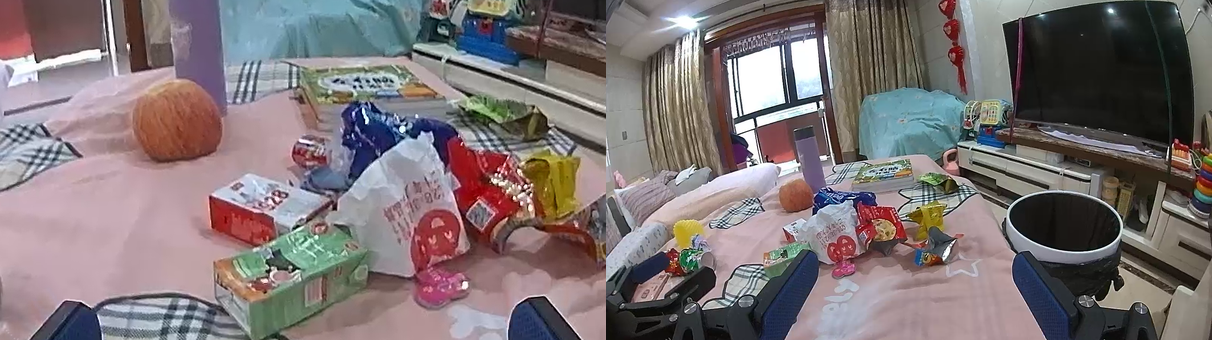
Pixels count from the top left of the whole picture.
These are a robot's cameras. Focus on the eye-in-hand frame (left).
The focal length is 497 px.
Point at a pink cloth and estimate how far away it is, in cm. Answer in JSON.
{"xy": [182, 243], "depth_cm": 35.9}
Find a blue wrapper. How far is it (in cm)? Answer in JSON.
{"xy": [378, 128], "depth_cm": 32.6}
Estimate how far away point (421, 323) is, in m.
0.277
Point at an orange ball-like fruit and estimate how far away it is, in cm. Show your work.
Position in the image: (177, 121)
Edge pixels: (131, 124), (223, 115)
Size in pixels = √((223 - 131)² + (124 - 115)²) = 92 px
Physical size ≈ 9.7 cm
Distance from the camera = focal length · physical size / size in pixels = 497 · 9.7 / 92 = 52.4 cm
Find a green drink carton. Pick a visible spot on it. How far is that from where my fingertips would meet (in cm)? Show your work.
Where the fingertips would meet: pixel (300, 290), depth ≈ 13.1 cm
Green drink carton: pixel (294, 280), depth ≈ 27.3 cm
Ahead = object depth - fingertip depth = 27.3 - 13.1 = 14.2 cm
Right of the fingertips ≈ -0.4 cm
Down from the fingertips ≈ 3.2 cm
Distance = √(ahead² + right² + down²) = √(14.2² + (-0.4)² + 3.2²) = 14.6 cm
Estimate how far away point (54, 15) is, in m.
3.402
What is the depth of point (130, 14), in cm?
249.7
